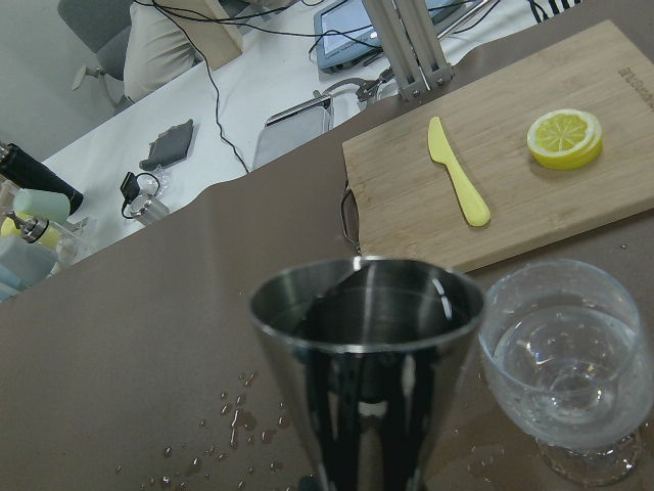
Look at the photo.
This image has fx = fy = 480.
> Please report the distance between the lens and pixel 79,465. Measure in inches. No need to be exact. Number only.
22
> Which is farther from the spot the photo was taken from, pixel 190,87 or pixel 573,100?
pixel 190,87
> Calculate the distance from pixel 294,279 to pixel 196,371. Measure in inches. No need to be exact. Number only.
16
